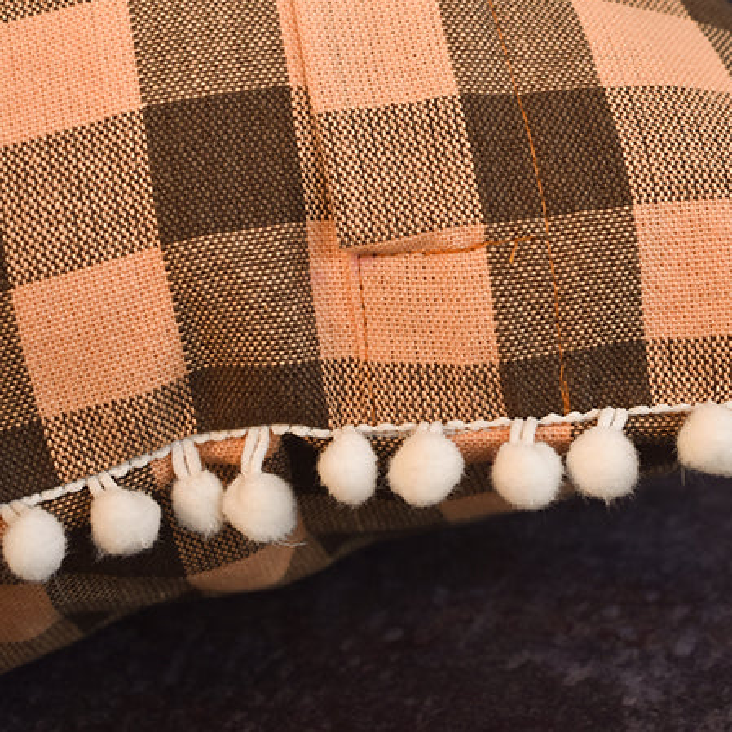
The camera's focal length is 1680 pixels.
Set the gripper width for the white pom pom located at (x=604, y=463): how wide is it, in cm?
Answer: 1.1cm.
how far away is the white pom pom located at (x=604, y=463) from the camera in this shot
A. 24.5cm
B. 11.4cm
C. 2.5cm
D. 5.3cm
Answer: A
